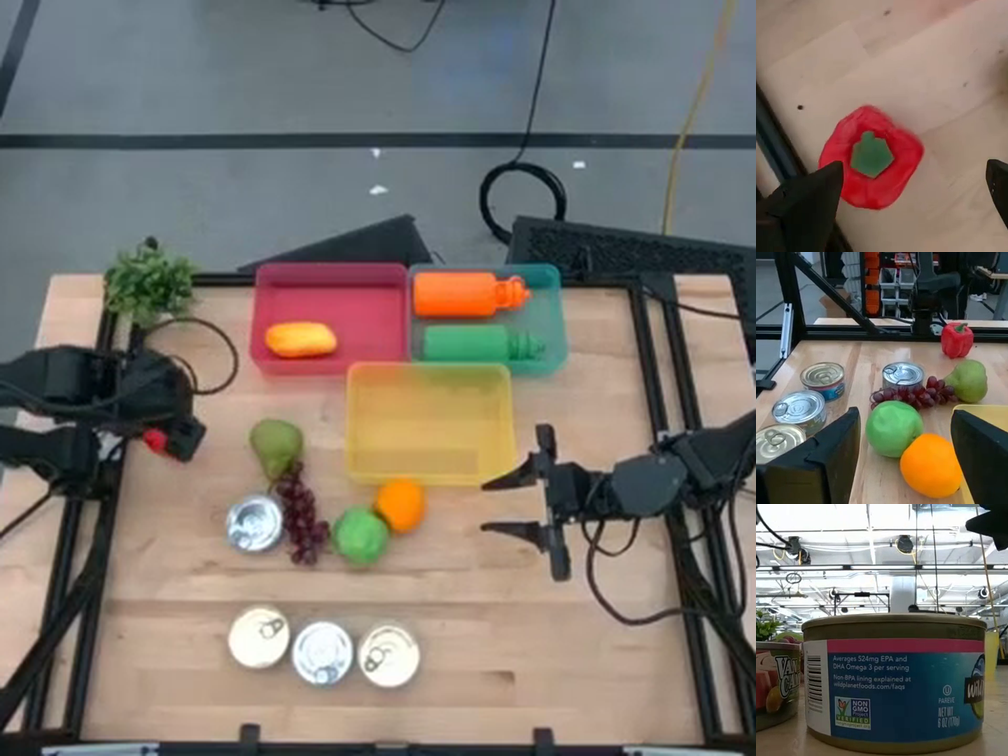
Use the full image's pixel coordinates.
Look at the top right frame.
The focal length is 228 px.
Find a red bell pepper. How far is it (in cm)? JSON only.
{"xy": [871, 164], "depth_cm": 15.0}
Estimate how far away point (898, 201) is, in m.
0.226
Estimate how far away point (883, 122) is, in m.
0.151
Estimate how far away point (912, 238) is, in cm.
22.7
